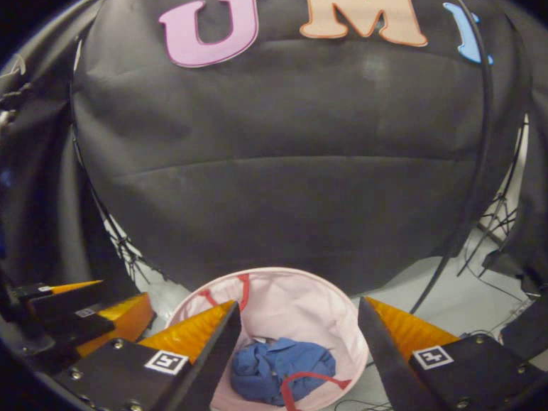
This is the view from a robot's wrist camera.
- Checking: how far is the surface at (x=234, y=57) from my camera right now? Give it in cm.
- About 43.2 centimeters from the camera.
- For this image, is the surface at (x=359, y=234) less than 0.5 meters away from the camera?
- No
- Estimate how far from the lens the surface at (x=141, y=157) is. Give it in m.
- Roughly 0.544 meters.
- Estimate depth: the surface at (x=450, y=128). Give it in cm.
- Roughly 45.8 centimeters.
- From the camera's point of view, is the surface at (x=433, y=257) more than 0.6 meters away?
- Yes
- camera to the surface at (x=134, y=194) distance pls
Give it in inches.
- I'd say 23.4 inches.
